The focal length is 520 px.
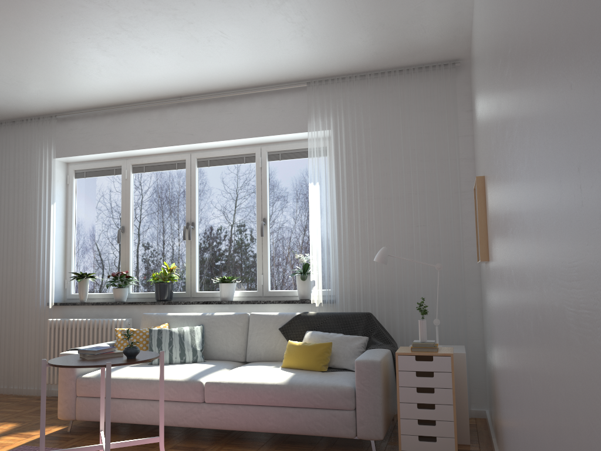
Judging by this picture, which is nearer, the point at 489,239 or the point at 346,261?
the point at 489,239

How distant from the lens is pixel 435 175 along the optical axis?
168 inches

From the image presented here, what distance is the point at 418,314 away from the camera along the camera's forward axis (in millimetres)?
4253

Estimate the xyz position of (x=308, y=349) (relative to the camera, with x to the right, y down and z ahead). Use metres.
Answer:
(0.06, 0.82, 3.74)

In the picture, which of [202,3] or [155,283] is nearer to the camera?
[202,3]

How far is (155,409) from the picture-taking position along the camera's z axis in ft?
12.0

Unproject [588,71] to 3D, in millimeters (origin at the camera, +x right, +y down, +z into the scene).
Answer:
(422, -239, 761)

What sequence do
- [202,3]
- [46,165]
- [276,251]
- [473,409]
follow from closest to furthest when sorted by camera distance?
[202,3], [473,409], [276,251], [46,165]

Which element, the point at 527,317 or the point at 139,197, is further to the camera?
the point at 139,197

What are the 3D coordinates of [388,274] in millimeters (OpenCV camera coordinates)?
(729, 332, 4324)

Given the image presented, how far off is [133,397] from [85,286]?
1.95 meters

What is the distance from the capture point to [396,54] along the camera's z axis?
4.21 meters

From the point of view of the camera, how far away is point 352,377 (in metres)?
3.51

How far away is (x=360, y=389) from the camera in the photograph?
129 inches

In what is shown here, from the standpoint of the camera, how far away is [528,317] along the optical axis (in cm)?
153

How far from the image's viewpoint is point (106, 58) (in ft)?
13.7

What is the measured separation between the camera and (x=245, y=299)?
16.4ft

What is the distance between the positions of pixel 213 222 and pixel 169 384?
1941 mm

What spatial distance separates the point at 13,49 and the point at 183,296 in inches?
102

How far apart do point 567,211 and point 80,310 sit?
5.15 metres

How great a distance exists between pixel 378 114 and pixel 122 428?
3280mm

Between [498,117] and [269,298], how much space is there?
319 cm

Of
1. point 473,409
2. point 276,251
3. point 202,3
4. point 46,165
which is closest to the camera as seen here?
point 202,3
